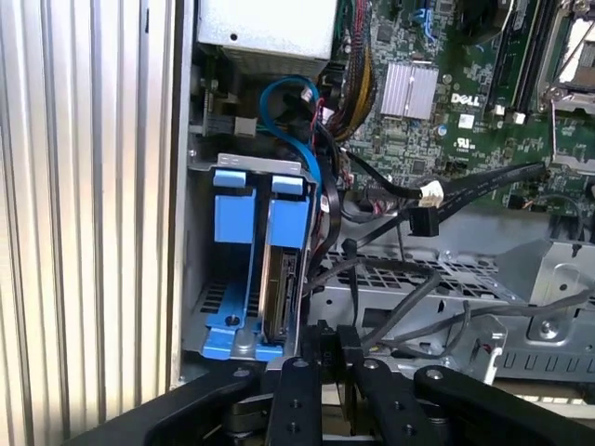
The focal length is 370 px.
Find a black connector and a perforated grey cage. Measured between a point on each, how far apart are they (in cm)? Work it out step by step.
Black connector: pixel (423, 221), depth: about 16.8 cm
Perforated grey cage: pixel (472, 280), depth: about 32.8 cm
Gap in the image plane: about 11.1 cm
Depth gap = 32.8 - 16.8 = 16.0 cm
Total distance = sqrt(gap in the image plane^2 + depth gap^2) = sqrt(11.1^2 + 16.0^2) = 19.5 cm
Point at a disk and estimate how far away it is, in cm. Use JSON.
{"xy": [279, 288], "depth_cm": 22.0}
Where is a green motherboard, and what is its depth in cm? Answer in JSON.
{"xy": [418, 121], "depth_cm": 32.4}
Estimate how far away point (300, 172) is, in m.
0.20
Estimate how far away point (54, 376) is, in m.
0.39
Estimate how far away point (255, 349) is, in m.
0.22
